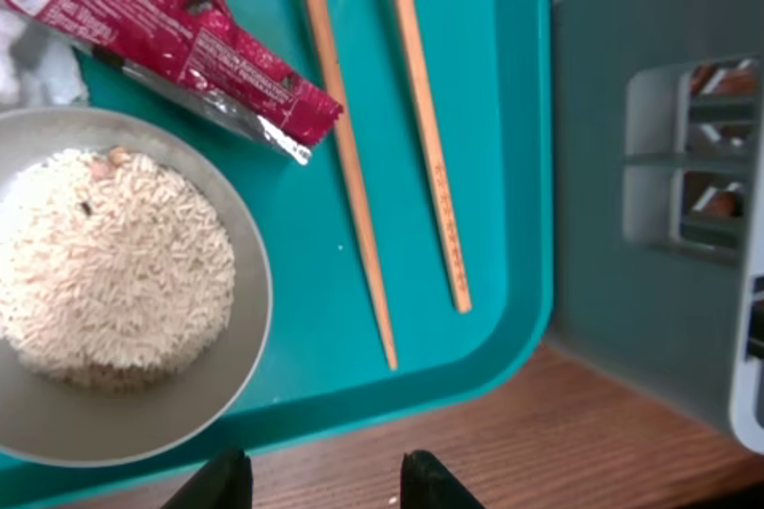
How far are the gripper fingertips from the red snack wrapper located at column 176, row 42 (mm)? Just the number. Answer: 136
How far are the gripper fingertips from the teal tray located at column 324, row 390 (mm)? Just the number. Answer: 151
